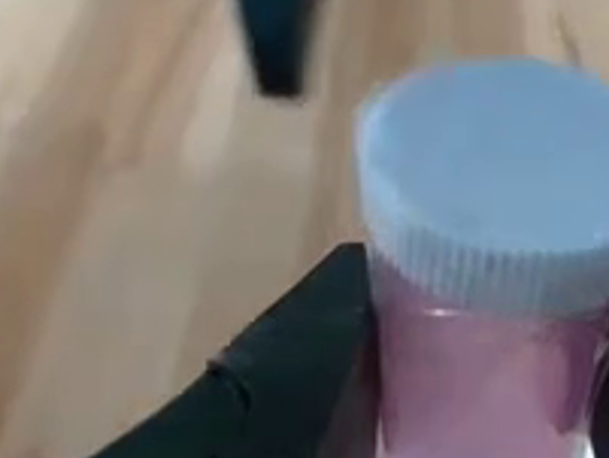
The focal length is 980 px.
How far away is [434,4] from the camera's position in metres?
0.438

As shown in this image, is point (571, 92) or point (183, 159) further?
point (183, 159)

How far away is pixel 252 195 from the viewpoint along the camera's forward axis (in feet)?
1.150

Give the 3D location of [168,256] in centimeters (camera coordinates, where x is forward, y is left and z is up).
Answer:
(33.1, 4.4, -0.8)

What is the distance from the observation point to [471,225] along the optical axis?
77mm

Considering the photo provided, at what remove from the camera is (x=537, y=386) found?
8.7 cm

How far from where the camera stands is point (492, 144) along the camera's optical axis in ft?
0.272

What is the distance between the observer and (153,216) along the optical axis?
344mm

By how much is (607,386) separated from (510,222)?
24 millimetres

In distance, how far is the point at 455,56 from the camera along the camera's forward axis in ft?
1.346

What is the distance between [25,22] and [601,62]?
0.248 m

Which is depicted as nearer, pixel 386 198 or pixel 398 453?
pixel 386 198

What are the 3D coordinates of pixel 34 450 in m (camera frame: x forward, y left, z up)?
(0.281, 0.072, -0.059)

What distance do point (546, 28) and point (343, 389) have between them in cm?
37.7

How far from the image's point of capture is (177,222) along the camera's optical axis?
34.1cm

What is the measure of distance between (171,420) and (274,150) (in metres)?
0.302

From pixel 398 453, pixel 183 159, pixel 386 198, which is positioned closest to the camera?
pixel 386 198

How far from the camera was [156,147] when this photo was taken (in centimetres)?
37.1

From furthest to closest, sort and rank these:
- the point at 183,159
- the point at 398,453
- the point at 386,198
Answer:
the point at 183,159 > the point at 398,453 > the point at 386,198

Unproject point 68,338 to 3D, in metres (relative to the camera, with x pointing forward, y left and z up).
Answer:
(0.307, 0.070, -0.032)

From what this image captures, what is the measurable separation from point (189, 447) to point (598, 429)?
4.7 centimetres

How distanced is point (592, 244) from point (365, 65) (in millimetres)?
338
